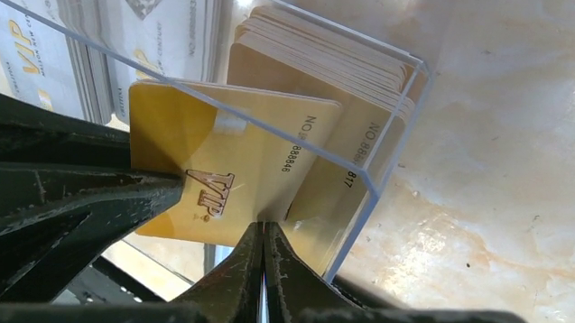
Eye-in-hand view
From the fingertips, the distance to the gold credit card at pixel <242, 167> comes to 37 millimetres.
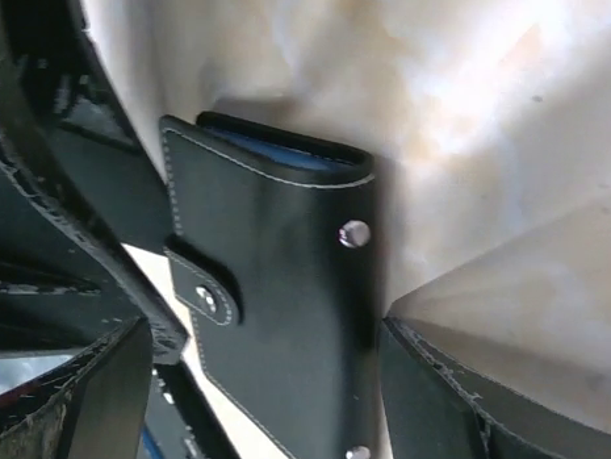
From the fingertips, the distance to the card holder at pixel <270, 250> comes to 21 millimetres.
